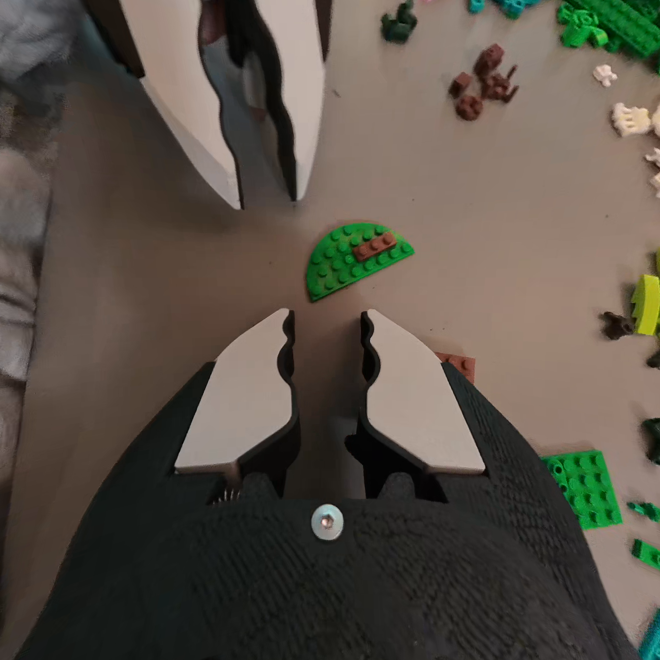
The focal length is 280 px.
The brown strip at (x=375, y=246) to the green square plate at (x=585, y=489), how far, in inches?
6.2 inches
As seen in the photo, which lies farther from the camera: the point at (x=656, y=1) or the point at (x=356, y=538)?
the point at (x=656, y=1)
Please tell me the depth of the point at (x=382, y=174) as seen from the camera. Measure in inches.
6.7 inches
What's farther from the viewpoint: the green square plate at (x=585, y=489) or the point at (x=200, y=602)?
the green square plate at (x=585, y=489)
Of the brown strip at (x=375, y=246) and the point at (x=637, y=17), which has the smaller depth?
the brown strip at (x=375, y=246)
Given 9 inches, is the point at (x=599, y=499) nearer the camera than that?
yep
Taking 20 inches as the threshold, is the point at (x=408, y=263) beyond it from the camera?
nope
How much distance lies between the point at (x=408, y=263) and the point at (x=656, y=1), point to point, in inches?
10.3 inches
